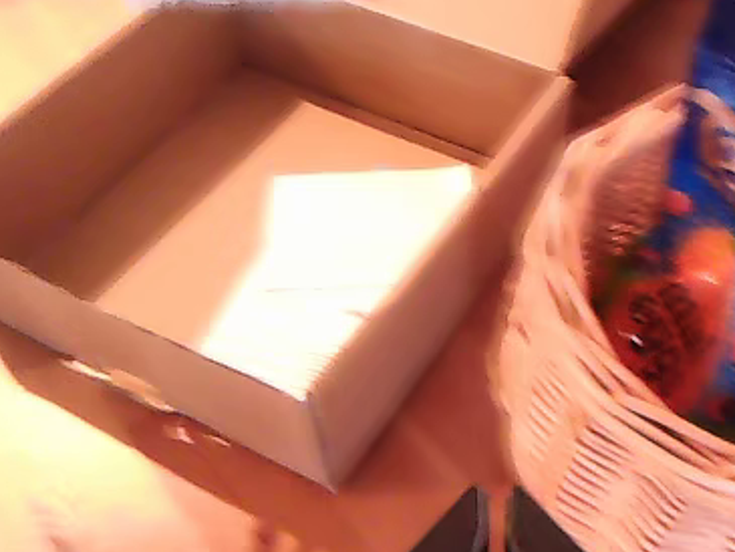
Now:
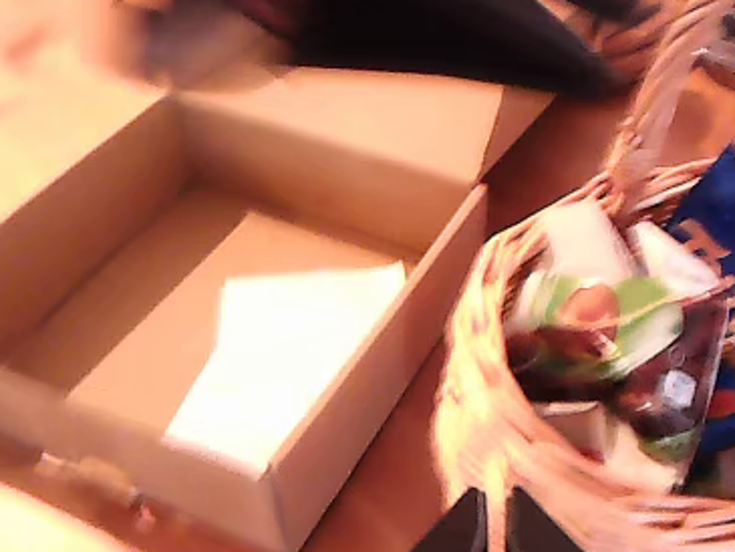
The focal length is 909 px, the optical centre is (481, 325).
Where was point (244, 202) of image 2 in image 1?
[296, 92]
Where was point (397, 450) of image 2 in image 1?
[459, 375]
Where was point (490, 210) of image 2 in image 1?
[573, 107]
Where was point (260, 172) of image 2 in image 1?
[316, 55]
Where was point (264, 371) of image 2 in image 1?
[313, 280]
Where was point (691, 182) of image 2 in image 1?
out of view
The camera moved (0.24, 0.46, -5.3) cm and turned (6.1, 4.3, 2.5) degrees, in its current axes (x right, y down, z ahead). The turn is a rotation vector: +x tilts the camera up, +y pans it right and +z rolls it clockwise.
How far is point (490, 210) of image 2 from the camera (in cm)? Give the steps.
Same point in image 1: (573, 107)
Lens distortion: small
Without the rotation = (573, 107) rotated by (-6.1, -4.3, -2.5) degrees = (496, 206)
Shift in x = 496 - 490 = 6 px, too small to triangulate
Depth by eye ≈ 56.4 cm
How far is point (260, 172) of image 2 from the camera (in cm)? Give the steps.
Same point in image 1: (316, 55)
Lens distortion: small
Without the rotation = (316, 55) rotated by (-6.1, -4.3, -2.5) degrees = (240, 163)
Shift in x = 240 - 260 = -20 px
Pixels from centre = 240 - 481 = -241 px
Depth = (focal length * move right - pixels from centre * move ahead) / shift = (909 * 0.24 - (-241) * (-5.3)) / (-20) = (218.16 - 1277.3) / (-20) = -1059.14 / (-20) = 53.0 cm
